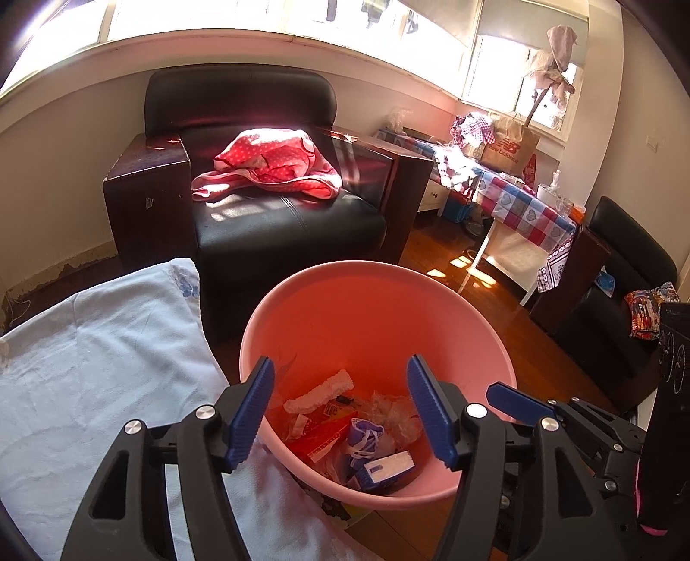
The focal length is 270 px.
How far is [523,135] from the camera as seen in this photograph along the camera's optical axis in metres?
1.10

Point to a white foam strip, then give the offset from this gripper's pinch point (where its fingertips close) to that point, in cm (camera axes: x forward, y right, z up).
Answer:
(321, 390), offset (20.5, -2.8, -9.4)

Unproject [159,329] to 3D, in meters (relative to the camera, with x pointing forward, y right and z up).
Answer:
(0.196, -0.164, -0.033)

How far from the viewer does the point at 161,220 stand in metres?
0.41

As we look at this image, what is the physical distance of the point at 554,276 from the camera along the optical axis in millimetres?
948

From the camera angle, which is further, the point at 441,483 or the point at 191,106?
the point at 191,106

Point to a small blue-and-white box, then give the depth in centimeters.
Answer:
(385, 468), 21.8 centimeters

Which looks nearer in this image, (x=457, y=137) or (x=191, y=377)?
(x=191, y=377)

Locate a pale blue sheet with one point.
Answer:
(99, 353)

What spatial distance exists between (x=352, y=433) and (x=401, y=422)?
0.233ft

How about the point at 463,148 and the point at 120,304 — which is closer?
the point at 120,304

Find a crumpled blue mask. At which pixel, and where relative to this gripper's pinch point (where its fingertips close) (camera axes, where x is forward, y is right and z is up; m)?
[365, 434], offset (0.128, 0.024, -0.118)

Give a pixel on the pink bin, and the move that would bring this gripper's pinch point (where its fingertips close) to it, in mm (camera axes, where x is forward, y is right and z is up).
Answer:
(487, 345), offset (96, 140, -16)

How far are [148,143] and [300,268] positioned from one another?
0.61 m

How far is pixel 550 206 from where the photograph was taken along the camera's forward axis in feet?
3.29

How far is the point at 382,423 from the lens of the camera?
0.30 m

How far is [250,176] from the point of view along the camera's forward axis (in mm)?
705

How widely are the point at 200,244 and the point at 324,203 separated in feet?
1.27

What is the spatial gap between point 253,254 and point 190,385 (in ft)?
1.50

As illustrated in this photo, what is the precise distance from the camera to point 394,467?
21.9cm

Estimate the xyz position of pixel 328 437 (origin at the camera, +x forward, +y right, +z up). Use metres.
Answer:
(0.243, -0.014, -0.147)

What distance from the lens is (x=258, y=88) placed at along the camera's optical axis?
2.494 ft
